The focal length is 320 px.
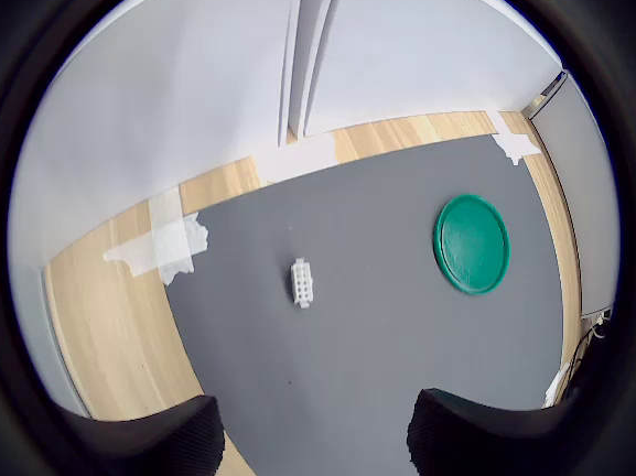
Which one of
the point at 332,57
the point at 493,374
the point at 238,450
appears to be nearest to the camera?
the point at 332,57

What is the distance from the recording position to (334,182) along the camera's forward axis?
235 mm

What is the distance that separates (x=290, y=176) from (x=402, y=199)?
0.09 meters

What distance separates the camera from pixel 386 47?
0.14m

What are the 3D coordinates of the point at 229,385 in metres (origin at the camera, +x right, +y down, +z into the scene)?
(-0.063, 0.105, 0.190)

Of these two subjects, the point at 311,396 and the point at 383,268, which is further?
the point at 383,268

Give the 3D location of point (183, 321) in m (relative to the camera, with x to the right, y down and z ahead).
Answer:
(-0.097, 0.060, 0.198)

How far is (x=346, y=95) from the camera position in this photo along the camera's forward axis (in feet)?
0.64

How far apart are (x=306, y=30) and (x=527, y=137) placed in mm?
342

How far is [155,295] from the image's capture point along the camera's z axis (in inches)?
7.87

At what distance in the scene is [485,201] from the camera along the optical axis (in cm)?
24.1

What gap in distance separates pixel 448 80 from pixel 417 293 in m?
0.18

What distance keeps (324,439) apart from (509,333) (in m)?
0.19

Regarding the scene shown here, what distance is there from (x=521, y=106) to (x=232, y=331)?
437mm

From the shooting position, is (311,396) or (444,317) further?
(444,317)

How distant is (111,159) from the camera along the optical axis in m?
0.14

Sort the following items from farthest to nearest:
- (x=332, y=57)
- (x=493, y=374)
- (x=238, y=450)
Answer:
(x=493, y=374)
(x=238, y=450)
(x=332, y=57)

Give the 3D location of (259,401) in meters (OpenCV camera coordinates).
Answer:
(-0.041, 0.117, 0.190)

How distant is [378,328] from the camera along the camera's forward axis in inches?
8.34

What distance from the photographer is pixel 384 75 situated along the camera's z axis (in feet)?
0.58

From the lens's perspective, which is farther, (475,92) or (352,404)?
(475,92)

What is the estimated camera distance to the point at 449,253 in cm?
22.8

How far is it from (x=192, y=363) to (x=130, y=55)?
0.21 metres
